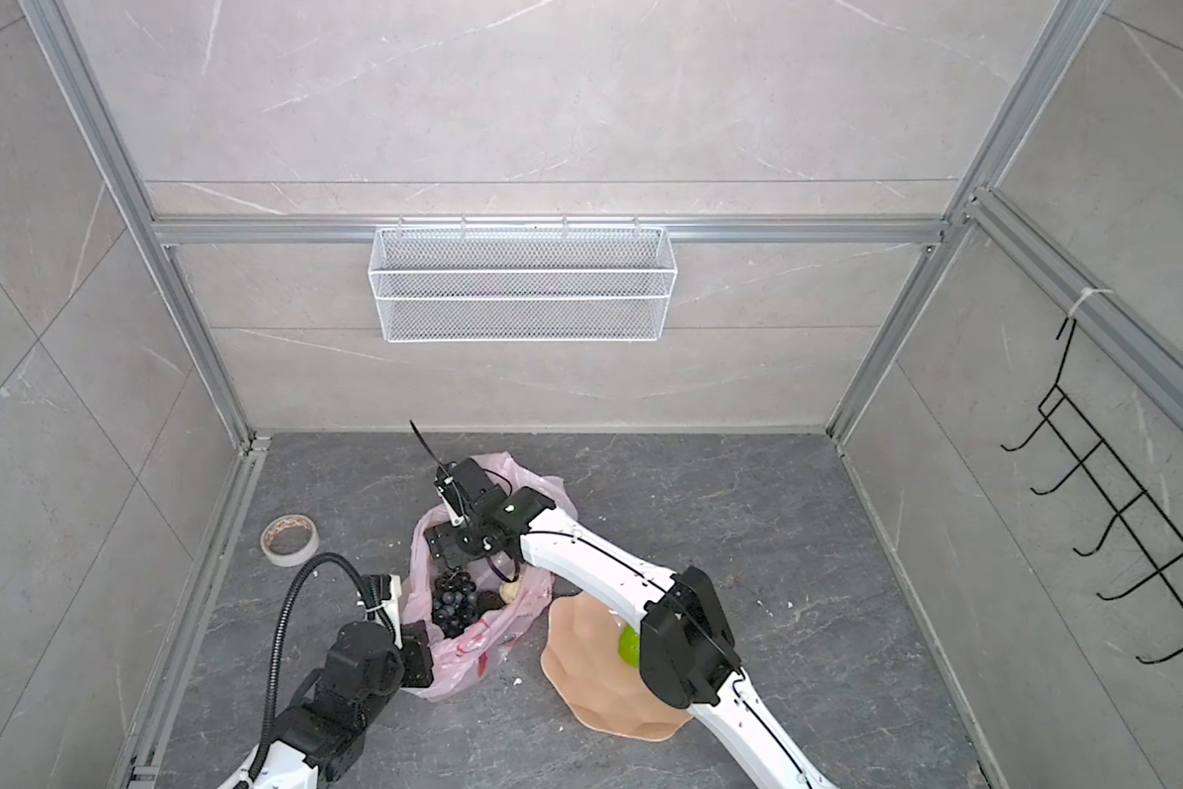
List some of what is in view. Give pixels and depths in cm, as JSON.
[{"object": "white wire mesh basket", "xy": [435, 291], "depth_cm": 95.5}]
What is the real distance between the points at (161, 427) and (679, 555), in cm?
86.9
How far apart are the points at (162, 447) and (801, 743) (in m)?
1.055
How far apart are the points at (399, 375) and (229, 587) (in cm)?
47.3
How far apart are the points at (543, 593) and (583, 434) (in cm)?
43.4
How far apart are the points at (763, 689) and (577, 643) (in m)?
0.276
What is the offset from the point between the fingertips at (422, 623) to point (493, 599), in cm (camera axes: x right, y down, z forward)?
9.5, -1.7, 9.5
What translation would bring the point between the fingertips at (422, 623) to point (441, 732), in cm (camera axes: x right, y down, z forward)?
2.6, 15.3, 0.8
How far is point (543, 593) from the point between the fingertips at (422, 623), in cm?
17.5
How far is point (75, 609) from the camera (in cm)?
80.2
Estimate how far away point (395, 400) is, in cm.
120.9
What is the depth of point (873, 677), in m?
0.924
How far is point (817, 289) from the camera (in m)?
1.025
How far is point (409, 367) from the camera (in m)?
1.151
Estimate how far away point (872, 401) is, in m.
1.178
